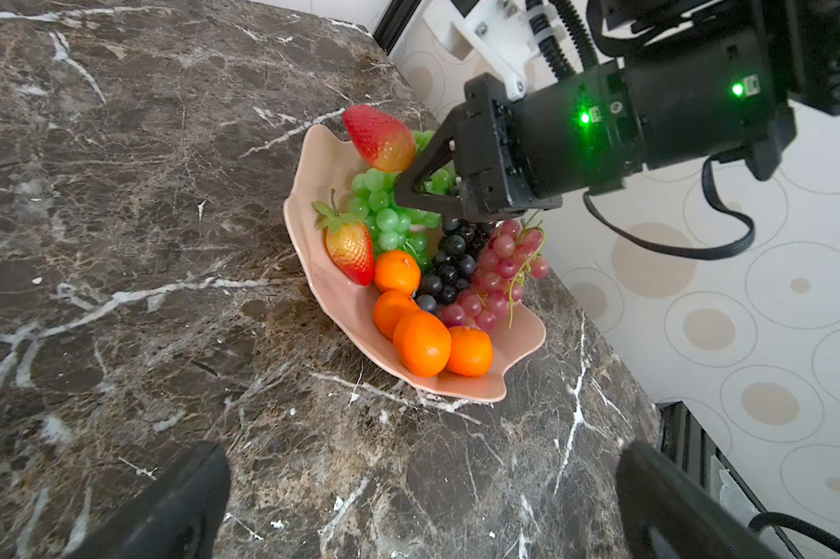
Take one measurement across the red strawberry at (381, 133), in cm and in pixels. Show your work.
Physical span ≈ 3.4 cm
Edge pixels: (361, 154), (396, 119)
Span in the image = √((396 − 361)² + (154 − 119)²) = 49 px
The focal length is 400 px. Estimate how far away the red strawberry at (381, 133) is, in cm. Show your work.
Distance from the camera = focal length × physical span ÷ span in the image = 400 × 3.4 ÷ 49 = 27.8 cm
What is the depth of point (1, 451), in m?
0.17
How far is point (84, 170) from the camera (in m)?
0.26
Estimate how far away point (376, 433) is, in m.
0.28
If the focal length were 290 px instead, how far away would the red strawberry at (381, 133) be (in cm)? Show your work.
Distance from the camera = focal length × physical span ÷ span in the image = 290 × 3.4 ÷ 49 = 20.1 cm
